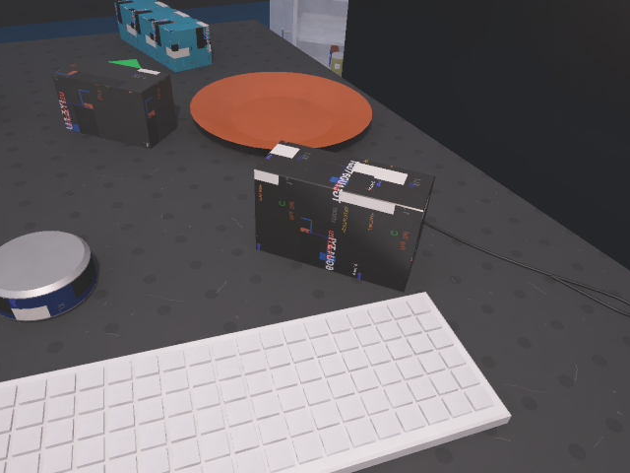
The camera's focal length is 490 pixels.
[INFO] distance camera to the box at pixel [164, 33]: 82.4 cm
[INFO] distance camera to the can at pixel [38, 275]: 40.6 cm
[INFO] distance camera to the plate at pixel [281, 109]: 75.0 cm
[INFO] distance camera to the spot at [567, 284]: 48.3 cm
[INFO] distance camera to the spot at [592, 421]: 37.0 cm
[INFO] distance camera to the spot at [305, 241]: 47.0 cm
[INFO] camera depth of the spot at [251, 349]: 38.2 cm
[INFO] the spot at [567, 284] / the plate at pixel [281, 109] distance: 46.8 cm
